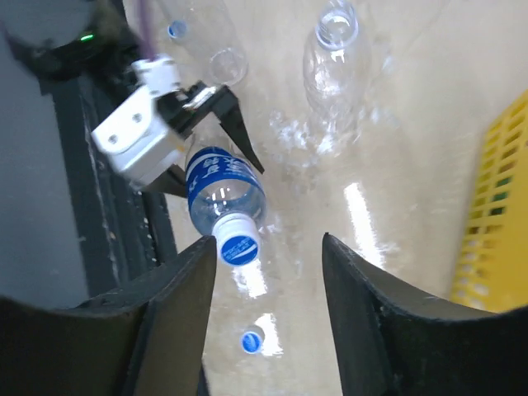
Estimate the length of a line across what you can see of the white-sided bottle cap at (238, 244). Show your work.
Actual size: about 3.6 cm
Edge pixels: (230, 213), (243, 264)
Size in the image = sqrt((243 - 230)^2 + (264 - 213)^2) = 53 px
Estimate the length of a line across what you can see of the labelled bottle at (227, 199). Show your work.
Actual size: about 5.9 cm
Edge pixels: (189, 204), (264, 196)
Size in the image = sqrt((264 - 189)^2 + (204 - 196)^2) = 75 px
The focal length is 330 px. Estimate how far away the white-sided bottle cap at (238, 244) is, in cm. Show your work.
Distance = focal length * actual size / size in the image = 330 * 3.6 / 53 = 22.4 cm
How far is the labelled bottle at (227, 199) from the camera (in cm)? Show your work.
Distance = focal length * actual size / size in the image = 330 * 5.9 / 75 = 26.0 cm
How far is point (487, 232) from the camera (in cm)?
32.3
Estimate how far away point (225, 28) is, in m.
0.471
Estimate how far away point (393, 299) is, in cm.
7.8
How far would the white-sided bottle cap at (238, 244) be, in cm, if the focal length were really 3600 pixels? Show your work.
Distance = focal length * actual size / size in the image = 3600 * 3.6 / 53 = 244.5 cm
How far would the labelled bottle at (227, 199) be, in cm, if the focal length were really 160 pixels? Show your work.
Distance = focal length * actual size / size in the image = 160 * 5.9 / 75 = 12.6 cm
